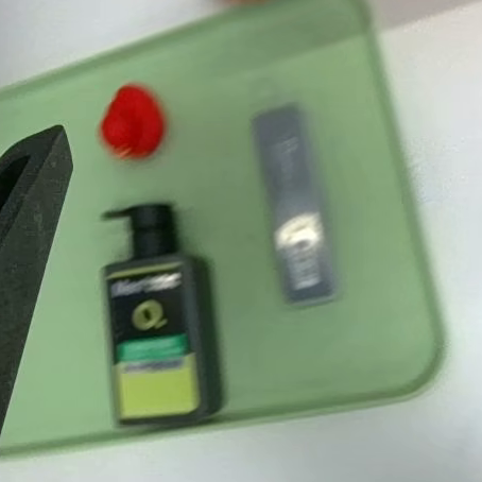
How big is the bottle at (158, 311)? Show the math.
Real span ≈ 13.5 cm
Endpoints: (149, 204), (169, 423)
Span in pixels = √((169 − 149)² + (423 − 204)²) = 220 px
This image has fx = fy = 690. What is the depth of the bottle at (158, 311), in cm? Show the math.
Distance = focal length × real span ÷ span in pixels = 690 × 13.5 ÷ 220 = 42.3 cm
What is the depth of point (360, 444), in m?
0.410
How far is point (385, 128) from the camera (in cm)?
43.2
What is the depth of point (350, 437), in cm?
41.2
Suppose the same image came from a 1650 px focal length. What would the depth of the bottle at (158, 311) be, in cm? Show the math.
Distance = focal length × real span ÷ span in pixels = 1650 × 13.5 ÷ 220 = 101.2 cm
